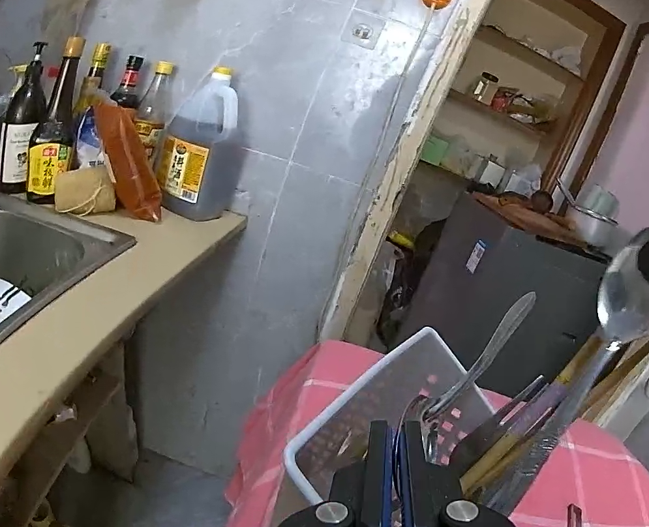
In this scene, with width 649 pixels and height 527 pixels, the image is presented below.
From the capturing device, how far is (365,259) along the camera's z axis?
0.752m

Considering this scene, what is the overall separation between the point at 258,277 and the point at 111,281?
0.376 metres

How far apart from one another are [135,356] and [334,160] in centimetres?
64.1

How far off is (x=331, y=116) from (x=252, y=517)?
60.1cm

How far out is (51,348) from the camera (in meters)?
0.295

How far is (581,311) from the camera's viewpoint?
1091 millimetres

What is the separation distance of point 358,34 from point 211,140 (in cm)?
29.6

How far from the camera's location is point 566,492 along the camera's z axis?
30.2cm

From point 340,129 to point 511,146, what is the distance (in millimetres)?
1569

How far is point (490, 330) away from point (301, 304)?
671mm

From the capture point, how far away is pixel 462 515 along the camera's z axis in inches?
2.57

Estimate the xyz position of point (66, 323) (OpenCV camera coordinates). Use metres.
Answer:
(-0.255, 0.045, 0.332)

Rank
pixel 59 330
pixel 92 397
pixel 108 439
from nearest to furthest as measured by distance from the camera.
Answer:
pixel 59 330 < pixel 92 397 < pixel 108 439

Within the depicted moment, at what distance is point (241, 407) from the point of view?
89.3cm

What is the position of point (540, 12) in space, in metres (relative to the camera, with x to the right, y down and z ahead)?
(1.022, -1.386, 1.583)

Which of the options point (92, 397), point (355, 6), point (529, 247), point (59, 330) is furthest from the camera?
point (529, 247)

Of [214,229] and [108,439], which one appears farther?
[108,439]

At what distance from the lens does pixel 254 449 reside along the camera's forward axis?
458 mm

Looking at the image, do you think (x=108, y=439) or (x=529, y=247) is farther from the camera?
(x=529, y=247)

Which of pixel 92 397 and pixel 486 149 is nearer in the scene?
pixel 92 397

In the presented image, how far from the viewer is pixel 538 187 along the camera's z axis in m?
1.717

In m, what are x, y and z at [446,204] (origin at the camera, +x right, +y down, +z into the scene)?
(0.581, -0.298, 1.882)

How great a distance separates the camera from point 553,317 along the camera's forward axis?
3.628 feet
